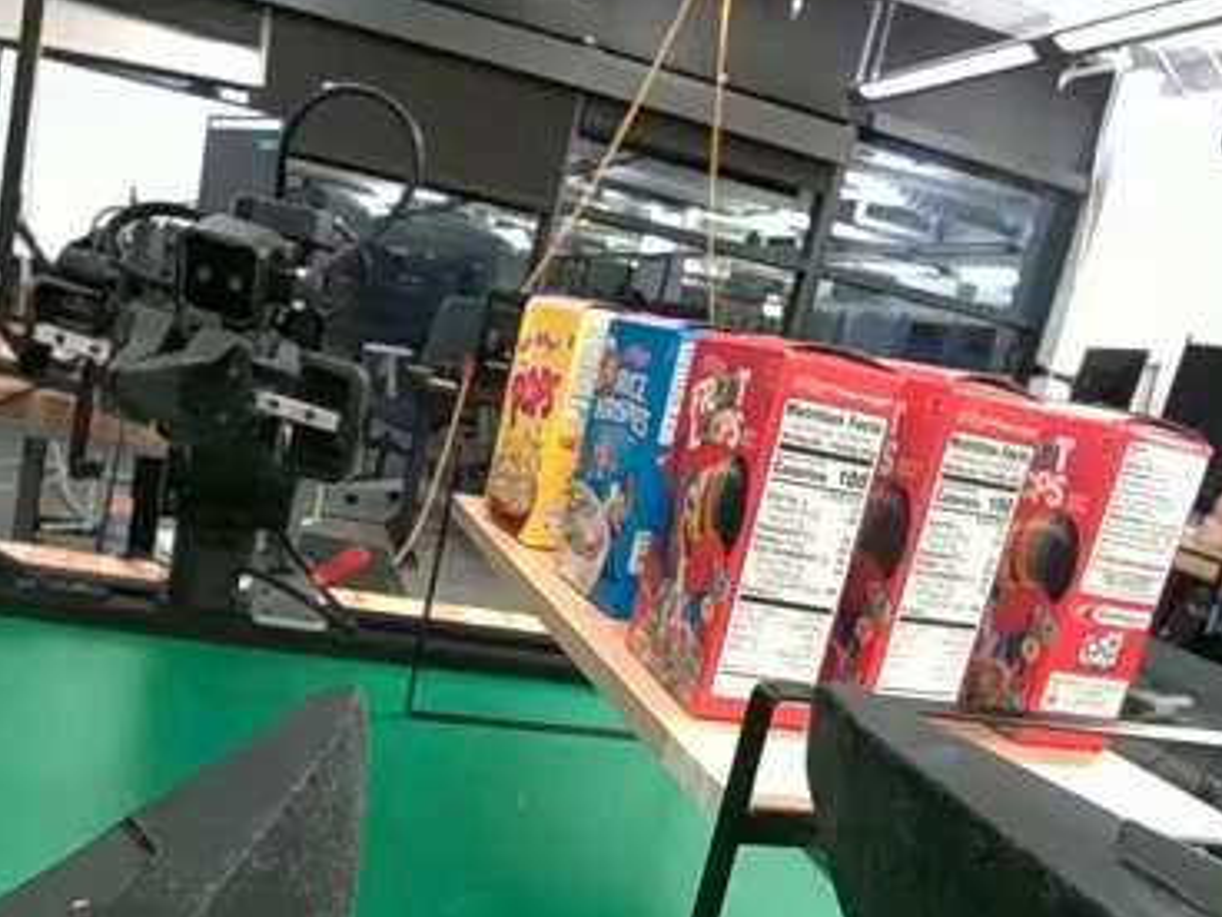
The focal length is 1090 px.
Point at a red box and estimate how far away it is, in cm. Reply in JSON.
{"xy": [795, 403], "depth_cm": 32.8}
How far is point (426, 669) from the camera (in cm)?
76.3
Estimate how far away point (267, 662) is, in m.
0.696
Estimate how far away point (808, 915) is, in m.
0.526
